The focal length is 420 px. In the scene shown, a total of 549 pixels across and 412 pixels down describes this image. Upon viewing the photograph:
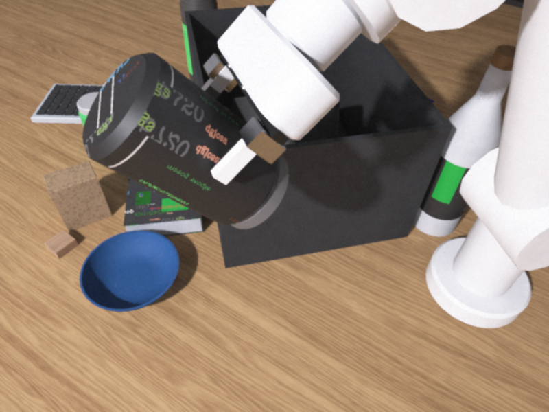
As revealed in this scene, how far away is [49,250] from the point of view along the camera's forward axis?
2.134ft

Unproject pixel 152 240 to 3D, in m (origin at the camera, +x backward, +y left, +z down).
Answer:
(-0.644, 0.186, 0.053)

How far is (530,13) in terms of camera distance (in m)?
0.310

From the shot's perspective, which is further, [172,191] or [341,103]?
[341,103]

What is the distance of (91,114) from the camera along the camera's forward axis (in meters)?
0.282

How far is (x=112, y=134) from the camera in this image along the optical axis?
0.803 feet

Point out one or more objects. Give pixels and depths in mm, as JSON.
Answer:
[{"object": "bottle", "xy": [466, 147], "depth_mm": 560}, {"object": "jar", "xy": [178, 143], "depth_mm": 260}, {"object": "bowl", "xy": [129, 270], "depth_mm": 628}, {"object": "box", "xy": [77, 196], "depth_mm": 643}]

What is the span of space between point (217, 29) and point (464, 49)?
0.721 meters

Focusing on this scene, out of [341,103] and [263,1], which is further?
[263,1]

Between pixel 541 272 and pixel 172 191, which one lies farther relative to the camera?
pixel 541 272

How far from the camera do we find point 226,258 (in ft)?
2.039

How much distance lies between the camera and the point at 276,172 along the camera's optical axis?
318 mm

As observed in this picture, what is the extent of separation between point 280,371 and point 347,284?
0.540 ft

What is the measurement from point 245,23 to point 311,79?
0.307 ft

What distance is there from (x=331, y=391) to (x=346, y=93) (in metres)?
0.559

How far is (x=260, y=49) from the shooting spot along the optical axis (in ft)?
0.885

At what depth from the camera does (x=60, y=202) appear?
634 mm

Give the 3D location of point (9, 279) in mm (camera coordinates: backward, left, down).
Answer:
(-618, 389, 107)
